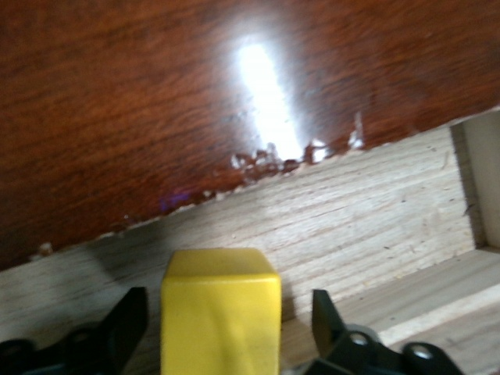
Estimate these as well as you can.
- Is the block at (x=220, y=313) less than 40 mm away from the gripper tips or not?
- nope
